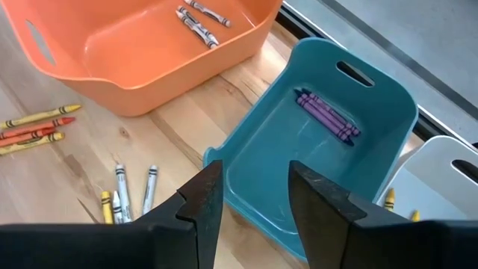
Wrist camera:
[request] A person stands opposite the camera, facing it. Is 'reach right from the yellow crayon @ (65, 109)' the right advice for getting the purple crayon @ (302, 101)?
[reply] no
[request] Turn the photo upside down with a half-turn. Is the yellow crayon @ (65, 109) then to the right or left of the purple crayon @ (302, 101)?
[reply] right
